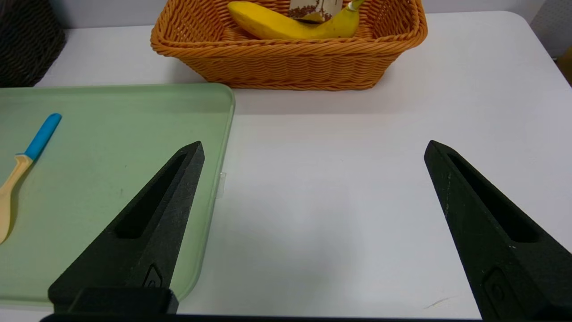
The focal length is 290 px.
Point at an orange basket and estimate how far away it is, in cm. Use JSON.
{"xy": [197, 35], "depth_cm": 39.2}
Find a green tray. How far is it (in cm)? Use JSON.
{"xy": [128, 124], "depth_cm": 36.1}
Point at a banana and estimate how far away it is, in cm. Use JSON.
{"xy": [269, 25], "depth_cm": 38.4}
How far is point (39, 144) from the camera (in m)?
0.345
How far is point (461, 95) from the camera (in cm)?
35.4
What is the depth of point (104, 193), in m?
0.307
